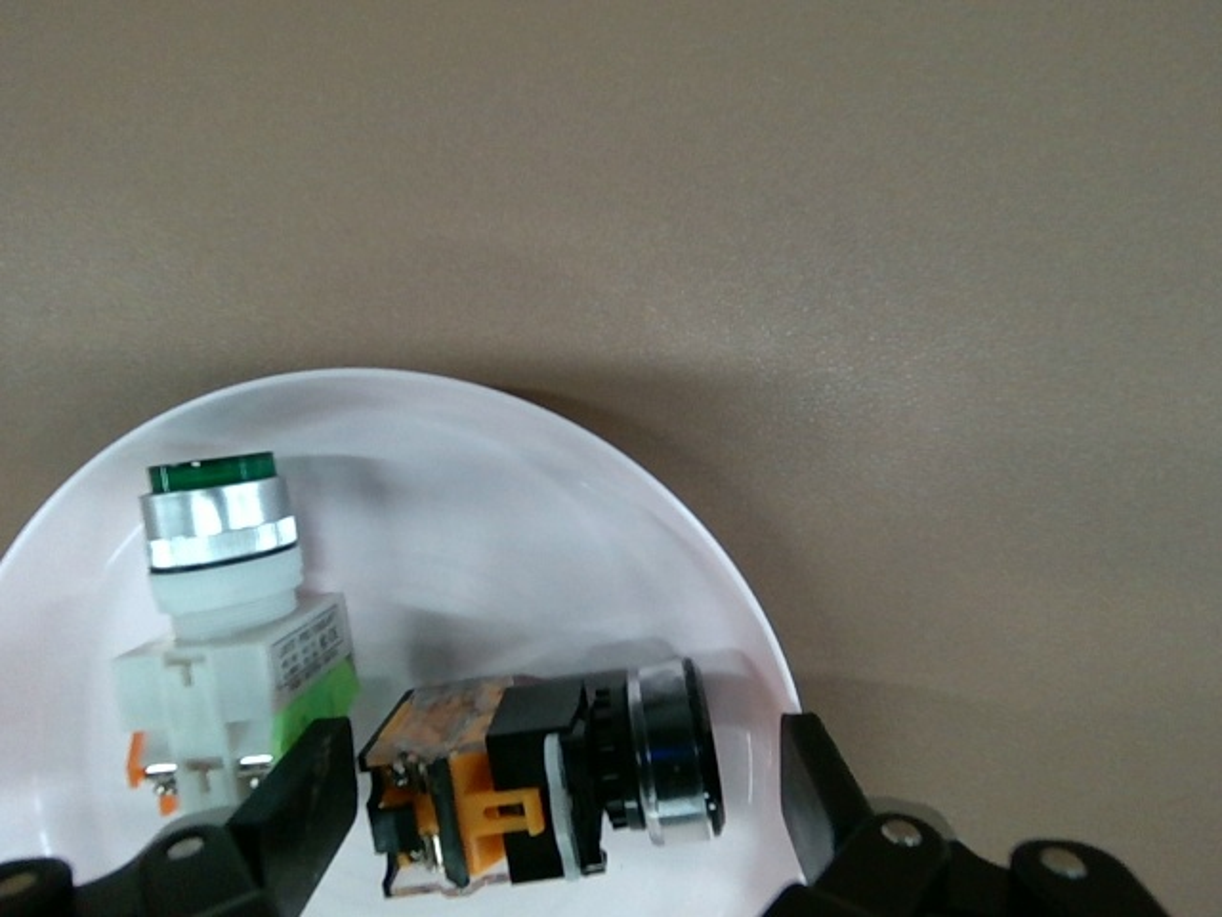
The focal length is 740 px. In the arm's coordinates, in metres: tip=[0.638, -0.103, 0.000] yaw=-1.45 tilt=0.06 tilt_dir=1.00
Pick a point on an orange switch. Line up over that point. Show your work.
Orange switch: pixel (543, 776)
Spot straight below the gripper: (566, 730)
Error right in the picture ≈ -0.002 m
Error up in the picture ≈ 0.003 m
Picture right, in the arm's axes = (cos(yaw), sin(yaw)) = (cos(-1.45), sin(-1.45)) = (0.121, -0.993)
Picture up, in the arm's axes = (-sin(yaw), cos(yaw)) = (0.993, 0.121)
Move = error right × picture right + error up × picture up = -0.002 × (0.121, -0.993) + 0.003 × (0.993, 0.121) = (0.003, 0.002) m
Goal = tip + move = (0.638, -0.103) + (0.003, 0.002) = (0.641, -0.101) m
Length of the move = √(0.003² + 0.002²) = 0.004 m
Lined up already (within 0.02 m)? 0.004 < 0.02, so yes
